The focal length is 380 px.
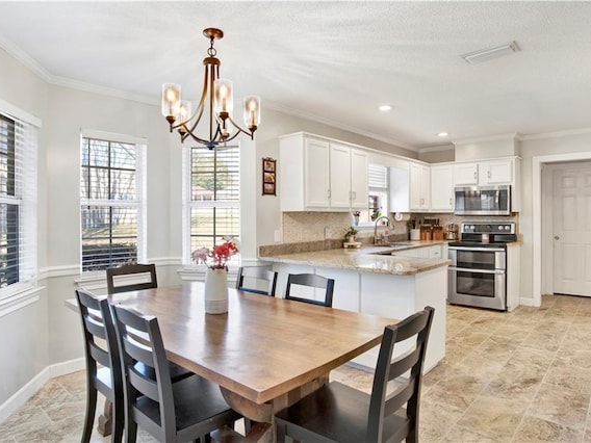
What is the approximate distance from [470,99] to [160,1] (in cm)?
308

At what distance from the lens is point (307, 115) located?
173 inches

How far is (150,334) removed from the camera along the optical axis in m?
1.40

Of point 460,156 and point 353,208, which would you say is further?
point 460,156

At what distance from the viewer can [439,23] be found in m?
2.32

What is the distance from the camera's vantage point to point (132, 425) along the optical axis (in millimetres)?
1649

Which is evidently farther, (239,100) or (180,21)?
(239,100)

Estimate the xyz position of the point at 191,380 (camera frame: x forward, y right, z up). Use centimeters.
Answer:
(189, -52, -79)

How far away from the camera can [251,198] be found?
383 cm

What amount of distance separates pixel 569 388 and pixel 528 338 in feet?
4.15

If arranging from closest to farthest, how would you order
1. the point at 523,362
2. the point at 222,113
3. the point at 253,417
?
the point at 253,417
the point at 222,113
the point at 523,362

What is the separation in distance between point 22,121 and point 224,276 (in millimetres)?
2072

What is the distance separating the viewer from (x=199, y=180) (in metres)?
3.93

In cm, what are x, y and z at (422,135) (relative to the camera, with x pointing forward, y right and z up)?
(564, 188, 127)

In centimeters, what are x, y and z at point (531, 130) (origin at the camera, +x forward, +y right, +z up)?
(524, 322, 124)

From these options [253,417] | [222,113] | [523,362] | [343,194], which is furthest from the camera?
[343,194]

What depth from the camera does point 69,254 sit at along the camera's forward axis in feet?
10.7

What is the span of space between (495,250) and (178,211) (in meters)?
4.21

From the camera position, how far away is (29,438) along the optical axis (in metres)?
2.29

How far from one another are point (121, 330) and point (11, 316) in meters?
1.69

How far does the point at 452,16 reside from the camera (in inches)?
88.1

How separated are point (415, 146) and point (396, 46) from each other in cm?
409
